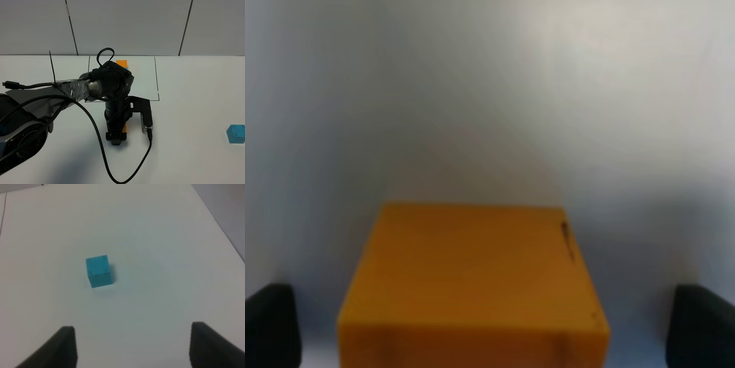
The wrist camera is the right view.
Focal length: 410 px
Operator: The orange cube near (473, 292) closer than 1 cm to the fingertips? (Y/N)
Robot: N
